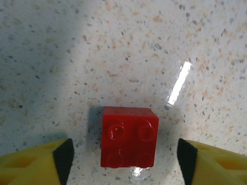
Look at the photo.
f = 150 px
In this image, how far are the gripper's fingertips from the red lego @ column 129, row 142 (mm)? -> The red lego @ column 129, row 142 is 10 mm away.
